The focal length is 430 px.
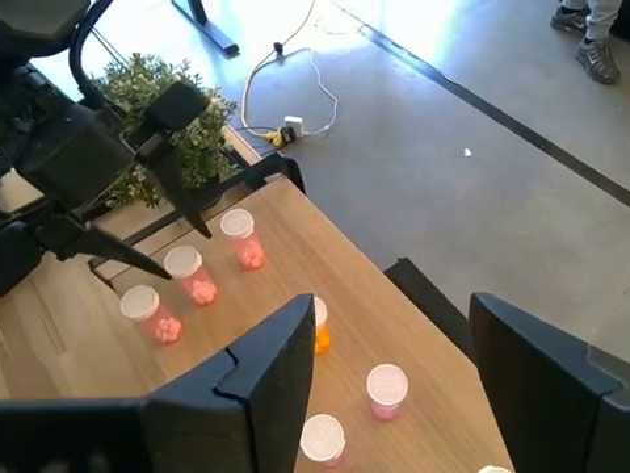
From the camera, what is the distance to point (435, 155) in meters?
1.78

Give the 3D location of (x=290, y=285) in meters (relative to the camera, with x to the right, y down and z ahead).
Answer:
(-0.021, 0.045, 0.392)

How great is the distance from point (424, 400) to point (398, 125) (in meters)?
1.73

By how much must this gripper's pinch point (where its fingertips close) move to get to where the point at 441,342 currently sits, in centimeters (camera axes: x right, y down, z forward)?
(8.4, 6.9, 23.8)

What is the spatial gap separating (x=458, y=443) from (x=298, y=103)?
195.4 centimetres

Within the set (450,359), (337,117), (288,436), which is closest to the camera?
(288,436)

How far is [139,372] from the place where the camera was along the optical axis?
0.52m

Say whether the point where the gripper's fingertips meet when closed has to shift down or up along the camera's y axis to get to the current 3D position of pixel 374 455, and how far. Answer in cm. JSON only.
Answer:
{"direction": "down", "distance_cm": 14.1}

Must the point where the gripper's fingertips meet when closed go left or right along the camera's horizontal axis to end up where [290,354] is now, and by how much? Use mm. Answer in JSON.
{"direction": "left", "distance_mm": 26}

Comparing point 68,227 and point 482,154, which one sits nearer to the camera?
point 68,227

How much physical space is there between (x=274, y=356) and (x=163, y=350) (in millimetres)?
331

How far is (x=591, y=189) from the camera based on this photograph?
1.58 m

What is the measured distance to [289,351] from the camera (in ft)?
0.25

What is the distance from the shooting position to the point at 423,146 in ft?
5.96

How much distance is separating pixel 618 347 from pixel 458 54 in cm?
161.4

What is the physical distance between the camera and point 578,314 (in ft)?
4.30

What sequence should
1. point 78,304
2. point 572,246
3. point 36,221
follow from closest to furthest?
1. point 36,221
2. point 78,304
3. point 572,246

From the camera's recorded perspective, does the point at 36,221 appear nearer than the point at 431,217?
Yes

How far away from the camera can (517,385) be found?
7.8cm

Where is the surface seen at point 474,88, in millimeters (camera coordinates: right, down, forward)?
(777, -720, 1998)

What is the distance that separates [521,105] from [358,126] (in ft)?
2.53

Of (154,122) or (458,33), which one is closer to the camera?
(154,122)

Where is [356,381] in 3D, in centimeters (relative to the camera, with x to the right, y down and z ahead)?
(3.4, 11.5, 33.7)

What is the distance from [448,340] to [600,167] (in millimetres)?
1719

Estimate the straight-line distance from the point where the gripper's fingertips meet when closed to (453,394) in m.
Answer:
0.25

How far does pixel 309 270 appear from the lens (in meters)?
0.40

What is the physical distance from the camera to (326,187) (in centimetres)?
175.5
